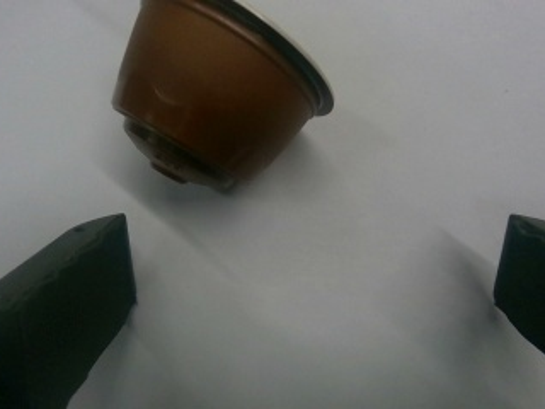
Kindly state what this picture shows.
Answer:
The picture shows a brown capsule resting on a whitish surface, with the dark fingers of a gripper visible on either side.
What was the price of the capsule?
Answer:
The photo cannot tell.
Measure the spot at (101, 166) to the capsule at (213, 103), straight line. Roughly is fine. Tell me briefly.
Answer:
The spot at (101, 166) and the capsule at (213, 103) are 2 inches apart.
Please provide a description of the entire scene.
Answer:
A shiny brown capsule with a rim lies tilted on its side on a plain, pale surface near the top of the view. Two dark gripper fingers enter from the left and right edges. The lighting is soft and casts faint shadows on the surface.
